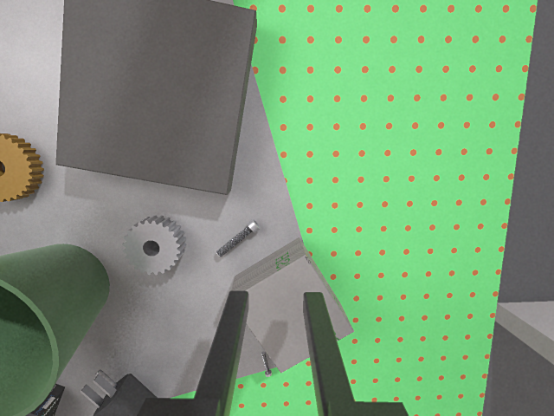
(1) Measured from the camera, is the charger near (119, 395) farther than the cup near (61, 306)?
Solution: Yep
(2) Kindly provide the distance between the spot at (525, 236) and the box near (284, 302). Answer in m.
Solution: Approximately 1.316 m
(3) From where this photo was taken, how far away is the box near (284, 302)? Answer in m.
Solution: Approximately 0.195 m
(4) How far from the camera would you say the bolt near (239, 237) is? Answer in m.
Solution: Approximately 0.219 m
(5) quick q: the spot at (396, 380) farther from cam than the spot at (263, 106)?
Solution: Yep
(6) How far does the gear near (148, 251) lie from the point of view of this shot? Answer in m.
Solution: Approximately 0.213 m
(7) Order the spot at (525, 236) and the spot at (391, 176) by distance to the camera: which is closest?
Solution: The spot at (391, 176)
